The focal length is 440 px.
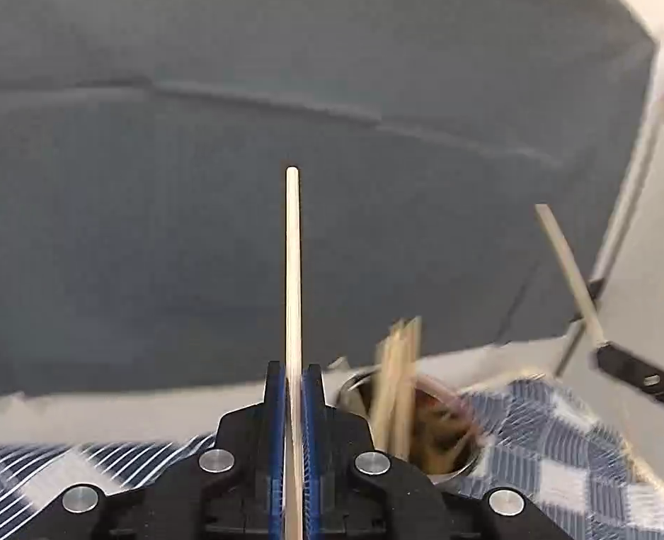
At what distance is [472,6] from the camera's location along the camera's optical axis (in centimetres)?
37.9

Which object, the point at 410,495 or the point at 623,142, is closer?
the point at 410,495

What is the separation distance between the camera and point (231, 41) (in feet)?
0.995

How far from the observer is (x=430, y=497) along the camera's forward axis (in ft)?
0.234

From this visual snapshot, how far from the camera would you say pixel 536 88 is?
471mm

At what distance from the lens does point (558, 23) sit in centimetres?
44.0

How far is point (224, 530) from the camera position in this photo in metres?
0.064

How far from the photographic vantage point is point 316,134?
376 mm

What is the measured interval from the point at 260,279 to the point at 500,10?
39.4 centimetres

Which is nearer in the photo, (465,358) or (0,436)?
(0,436)

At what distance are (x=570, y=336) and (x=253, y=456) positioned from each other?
94.3 cm

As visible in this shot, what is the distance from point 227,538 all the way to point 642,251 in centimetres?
93.2

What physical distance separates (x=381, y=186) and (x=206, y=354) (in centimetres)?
25.1

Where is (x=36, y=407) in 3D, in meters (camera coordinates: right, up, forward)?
(-0.309, -0.148, 0.369)

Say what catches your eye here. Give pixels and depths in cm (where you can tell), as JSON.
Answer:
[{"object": "pale wooden chopstick", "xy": [293, 268]}, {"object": "grey padded panel", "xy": [185, 91], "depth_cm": 30.7}, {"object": "metal cup", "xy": [440, 445], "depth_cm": 28.9}]

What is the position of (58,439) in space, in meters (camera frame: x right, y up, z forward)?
(-0.275, -0.175, 0.358)

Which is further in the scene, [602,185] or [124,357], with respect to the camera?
[602,185]

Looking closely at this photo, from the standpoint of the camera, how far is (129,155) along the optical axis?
12.21 inches
